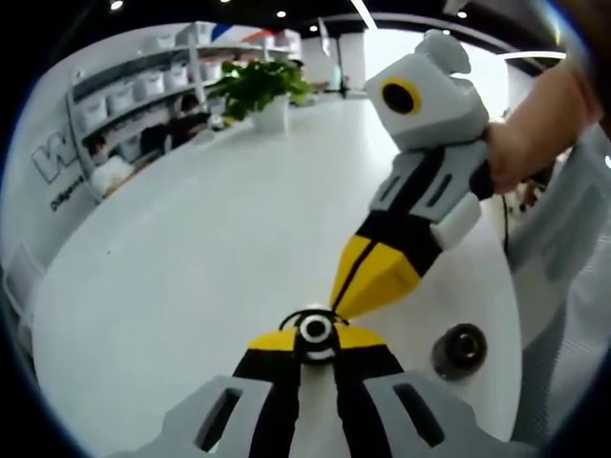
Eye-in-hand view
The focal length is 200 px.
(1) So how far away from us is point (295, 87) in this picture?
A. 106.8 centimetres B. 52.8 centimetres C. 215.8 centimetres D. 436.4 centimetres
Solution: B
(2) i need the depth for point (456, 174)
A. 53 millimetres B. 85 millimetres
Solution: B
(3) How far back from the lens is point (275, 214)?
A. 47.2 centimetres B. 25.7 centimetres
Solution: B
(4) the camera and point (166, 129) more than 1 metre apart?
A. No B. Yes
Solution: B
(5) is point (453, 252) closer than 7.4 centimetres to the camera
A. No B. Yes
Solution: A
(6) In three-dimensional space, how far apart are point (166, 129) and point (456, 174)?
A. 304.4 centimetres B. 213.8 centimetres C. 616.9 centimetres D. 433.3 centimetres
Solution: B
